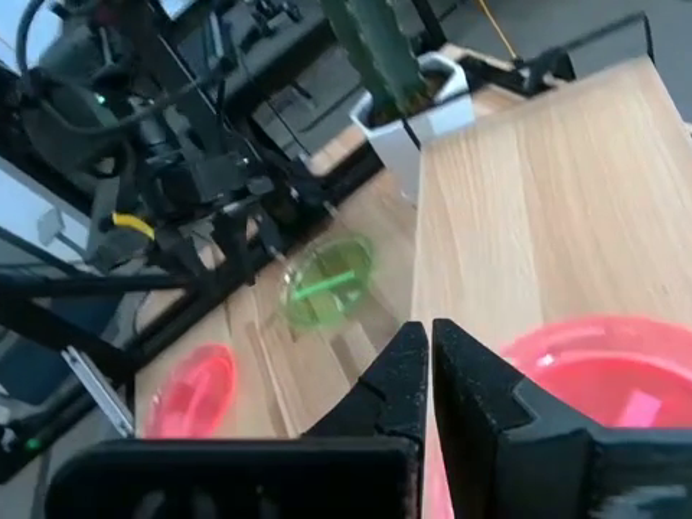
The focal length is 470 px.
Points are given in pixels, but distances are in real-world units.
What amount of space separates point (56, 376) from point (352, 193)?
58.19 inches

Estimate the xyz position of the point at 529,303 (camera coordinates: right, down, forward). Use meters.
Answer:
(0.112, 0.027, 0.277)

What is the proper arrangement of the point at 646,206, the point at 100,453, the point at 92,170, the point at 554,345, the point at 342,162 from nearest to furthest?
the point at 100,453 < the point at 554,345 < the point at 646,206 < the point at 92,170 < the point at 342,162

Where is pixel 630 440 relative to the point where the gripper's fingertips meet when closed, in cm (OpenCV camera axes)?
(0.2, -0.5, -7.4)

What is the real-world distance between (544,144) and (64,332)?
684mm

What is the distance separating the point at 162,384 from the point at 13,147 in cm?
336.3

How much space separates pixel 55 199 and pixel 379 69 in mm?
3654

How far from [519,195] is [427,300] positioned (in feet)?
0.339

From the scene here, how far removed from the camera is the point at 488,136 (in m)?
0.394

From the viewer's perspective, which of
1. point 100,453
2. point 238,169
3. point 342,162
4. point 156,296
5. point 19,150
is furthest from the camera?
point 19,150

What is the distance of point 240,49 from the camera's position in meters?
0.993

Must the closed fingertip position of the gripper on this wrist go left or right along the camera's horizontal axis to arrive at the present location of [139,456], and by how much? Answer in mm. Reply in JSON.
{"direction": "left", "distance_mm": 35}

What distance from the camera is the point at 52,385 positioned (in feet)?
5.470

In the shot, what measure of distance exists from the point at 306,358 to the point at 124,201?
0.270m

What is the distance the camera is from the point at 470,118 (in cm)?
52.5

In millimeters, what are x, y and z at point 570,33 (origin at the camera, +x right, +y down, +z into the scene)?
(1084, -1092, 2175)

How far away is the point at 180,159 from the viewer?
43.8 centimetres

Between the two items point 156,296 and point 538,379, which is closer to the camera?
point 538,379

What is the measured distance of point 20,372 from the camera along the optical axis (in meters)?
1.857

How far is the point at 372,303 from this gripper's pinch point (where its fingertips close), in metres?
0.460

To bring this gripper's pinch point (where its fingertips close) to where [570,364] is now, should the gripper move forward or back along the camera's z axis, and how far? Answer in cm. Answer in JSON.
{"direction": "forward", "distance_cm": 12.6}

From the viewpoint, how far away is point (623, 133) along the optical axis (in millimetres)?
313

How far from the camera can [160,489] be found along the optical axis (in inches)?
1.46

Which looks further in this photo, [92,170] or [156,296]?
[156,296]

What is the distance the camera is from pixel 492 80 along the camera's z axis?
69.0cm

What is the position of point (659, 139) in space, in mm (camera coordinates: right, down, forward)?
(207, -80, 293)

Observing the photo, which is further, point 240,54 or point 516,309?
point 240,54
